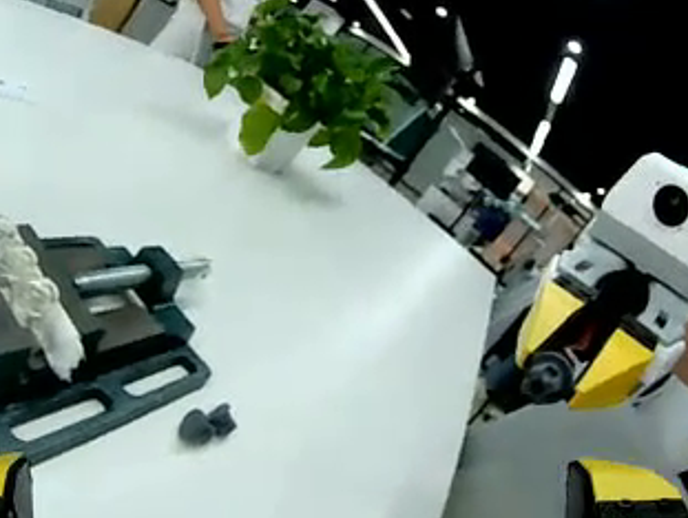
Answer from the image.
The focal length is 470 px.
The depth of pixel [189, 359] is 27.4 cm.
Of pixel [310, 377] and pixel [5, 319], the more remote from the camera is pixel [310, 377].
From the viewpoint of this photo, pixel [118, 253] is 28.4 cm away.
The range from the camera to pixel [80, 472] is 16.5 cm.
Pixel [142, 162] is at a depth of 49.4 cm.
